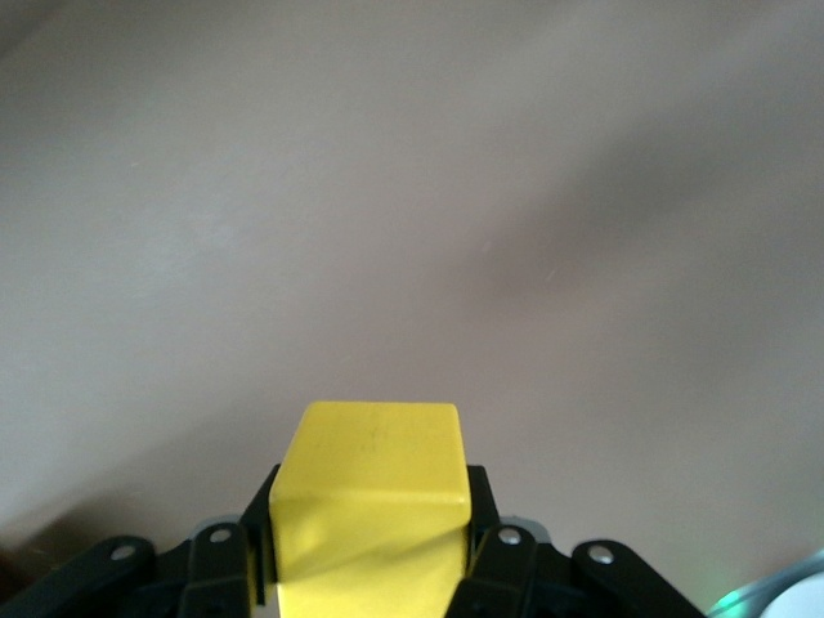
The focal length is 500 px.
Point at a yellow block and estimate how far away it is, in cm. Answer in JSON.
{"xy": [370, 507], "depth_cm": 12.1}
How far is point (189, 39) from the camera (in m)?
0.405
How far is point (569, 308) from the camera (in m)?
0.481
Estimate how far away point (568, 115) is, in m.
0.429
